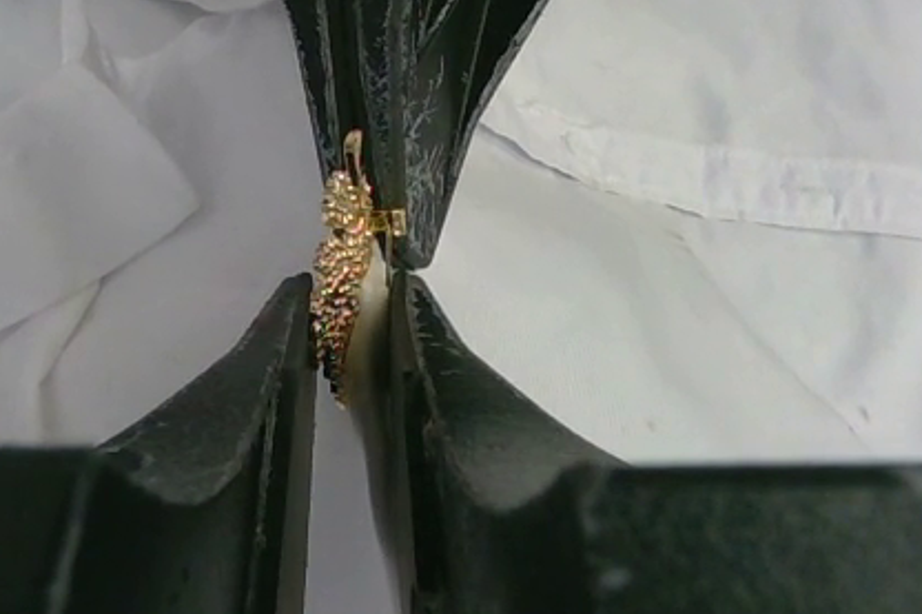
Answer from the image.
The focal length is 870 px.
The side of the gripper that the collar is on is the left.
